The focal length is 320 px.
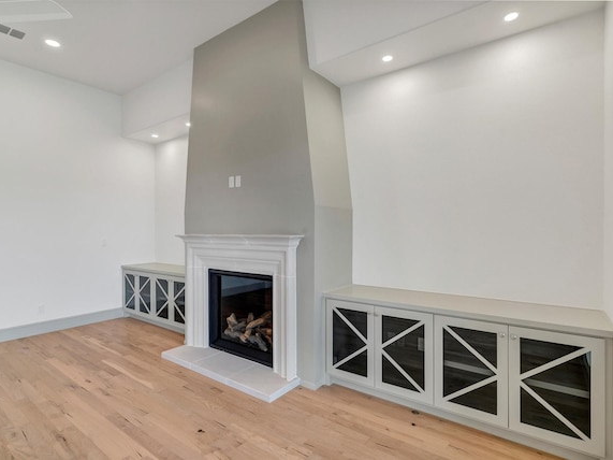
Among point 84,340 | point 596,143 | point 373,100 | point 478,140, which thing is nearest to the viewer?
point 596,143

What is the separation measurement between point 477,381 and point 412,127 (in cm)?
211

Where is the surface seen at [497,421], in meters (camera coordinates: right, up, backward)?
(1.24, -1.24, -2.08)

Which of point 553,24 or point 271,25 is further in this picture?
point 271,25

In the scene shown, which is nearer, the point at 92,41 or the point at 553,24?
the point at 553,24

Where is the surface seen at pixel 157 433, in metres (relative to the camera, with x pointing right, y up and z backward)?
(-1.01, -1.37, -2.16)

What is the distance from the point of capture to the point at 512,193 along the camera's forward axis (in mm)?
2490

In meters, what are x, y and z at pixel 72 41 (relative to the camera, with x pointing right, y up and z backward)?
(-2.59, 2.09, -3.53)

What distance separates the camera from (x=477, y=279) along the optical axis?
264 cm

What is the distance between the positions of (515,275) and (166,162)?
500 cm

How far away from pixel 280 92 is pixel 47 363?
3.56m

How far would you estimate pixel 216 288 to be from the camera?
357cm

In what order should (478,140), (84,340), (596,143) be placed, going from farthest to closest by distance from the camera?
(84,340) > (478,140) > (596,143)

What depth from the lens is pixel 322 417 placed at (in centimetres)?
236

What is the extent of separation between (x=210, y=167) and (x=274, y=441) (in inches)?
104

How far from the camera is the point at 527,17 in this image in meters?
2.26

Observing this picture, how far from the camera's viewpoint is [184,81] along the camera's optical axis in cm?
410

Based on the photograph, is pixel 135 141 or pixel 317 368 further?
pixel 135 141

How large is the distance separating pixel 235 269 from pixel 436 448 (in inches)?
87.4

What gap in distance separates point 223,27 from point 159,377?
3.53m

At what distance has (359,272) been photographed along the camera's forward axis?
3.25 meters

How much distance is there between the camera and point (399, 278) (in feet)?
9.90

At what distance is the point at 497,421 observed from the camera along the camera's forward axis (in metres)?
2.08
